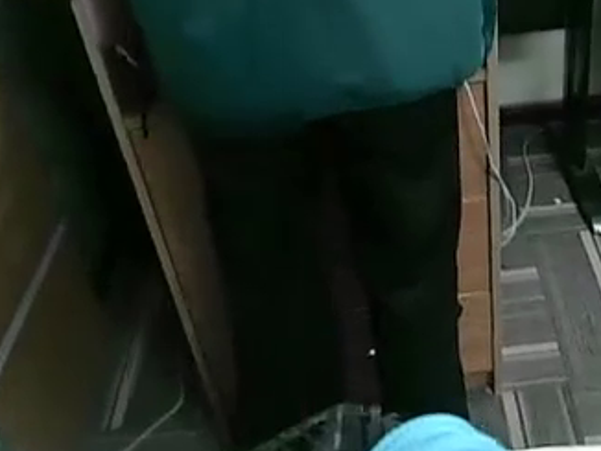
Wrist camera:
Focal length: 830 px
Camera distance of the person at [292, 54]? Use a full sentence. -> Looking through the camera, the person at [292, 54] is about 0.97 m away.
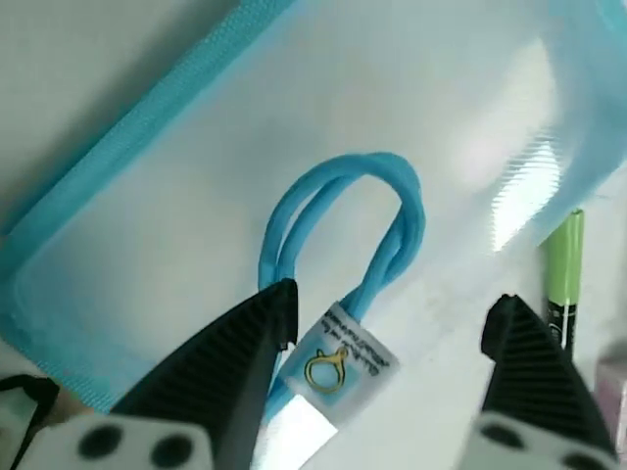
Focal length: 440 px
Camera distance of the surface at [393, 325]? Use a full sentence. -> Looking through the camera, the surface at [393, 325] is about 0.20 m away.
